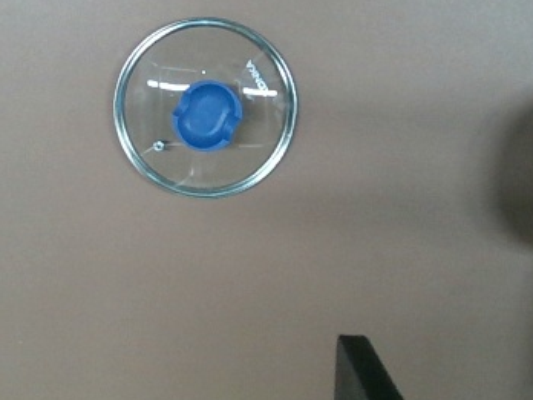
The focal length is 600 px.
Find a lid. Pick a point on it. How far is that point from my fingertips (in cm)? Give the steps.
Where the fingertips would meet: pixel (162, 369), depth ~ 16.4 cm
Lid: pixel (206, 92), depth ~ 51.3 cm
Ahead = object depth - fingertip depth = 51.3 - 16.4 = 34.9 cm
Right of the fingertips ~ 1.6 cm
Down from the fingertips ~ -10.7 cm
Distance = sqrt(ahead**2 + right**2 + down**2) = sqrt(34.9**2 + 1.6**2 + (-10.7)**2) = 36.5 cm
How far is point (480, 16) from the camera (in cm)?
55.6
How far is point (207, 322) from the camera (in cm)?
61.0
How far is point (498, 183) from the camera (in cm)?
58.6
